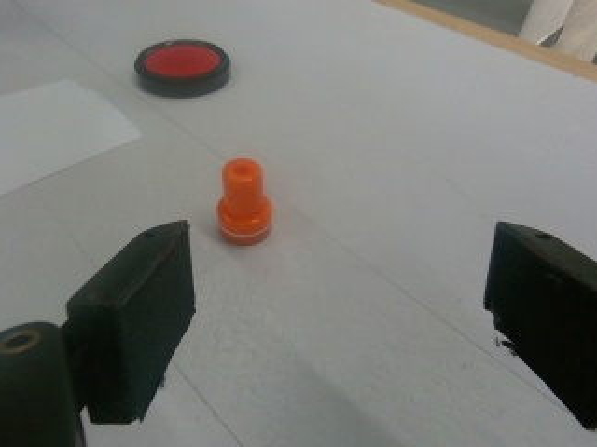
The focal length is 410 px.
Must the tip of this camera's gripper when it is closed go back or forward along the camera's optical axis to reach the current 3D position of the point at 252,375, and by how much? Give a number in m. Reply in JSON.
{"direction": "forward", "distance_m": 0.042}

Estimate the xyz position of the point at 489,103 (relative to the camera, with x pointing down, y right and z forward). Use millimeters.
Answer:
(-91, 145, 304)

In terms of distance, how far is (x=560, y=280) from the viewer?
0.242ft

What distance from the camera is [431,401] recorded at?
150 mm

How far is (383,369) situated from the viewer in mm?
158

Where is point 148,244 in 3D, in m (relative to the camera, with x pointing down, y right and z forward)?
(0.004, -0.031, 0.085)

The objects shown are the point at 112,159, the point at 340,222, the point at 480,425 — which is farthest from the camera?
the point at 112,159

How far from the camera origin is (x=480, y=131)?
276 mm

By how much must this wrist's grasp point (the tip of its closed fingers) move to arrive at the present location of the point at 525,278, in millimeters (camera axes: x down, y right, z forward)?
(5, 37, -30)

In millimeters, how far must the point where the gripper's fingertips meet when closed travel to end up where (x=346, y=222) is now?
100

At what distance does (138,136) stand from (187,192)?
0.063 meters

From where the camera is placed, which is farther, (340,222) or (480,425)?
(340,222)

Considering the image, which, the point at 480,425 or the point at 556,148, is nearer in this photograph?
the point at 480,425

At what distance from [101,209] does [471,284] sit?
18.7cm

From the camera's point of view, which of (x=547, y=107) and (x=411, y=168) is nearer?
(x=411, y=168)

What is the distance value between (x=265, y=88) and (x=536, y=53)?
1.021 ft

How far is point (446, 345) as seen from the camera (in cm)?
16.6

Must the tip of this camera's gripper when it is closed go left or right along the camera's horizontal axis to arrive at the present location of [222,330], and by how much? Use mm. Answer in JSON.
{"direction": "left", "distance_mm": 41}

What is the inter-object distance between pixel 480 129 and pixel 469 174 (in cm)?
5.5

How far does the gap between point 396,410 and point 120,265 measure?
11.6 centimetres

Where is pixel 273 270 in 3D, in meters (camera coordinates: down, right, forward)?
(0.022, -0.012, 0.188)

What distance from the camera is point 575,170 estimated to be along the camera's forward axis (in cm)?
25.2

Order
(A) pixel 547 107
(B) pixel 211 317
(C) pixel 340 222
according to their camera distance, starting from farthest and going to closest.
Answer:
(A) pixel 547 107, (C) pixel 340 222, (B) pixel 211 317

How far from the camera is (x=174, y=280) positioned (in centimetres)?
8.6

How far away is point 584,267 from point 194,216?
0.172 m

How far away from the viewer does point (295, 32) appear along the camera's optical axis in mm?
376

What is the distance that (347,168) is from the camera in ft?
0.793
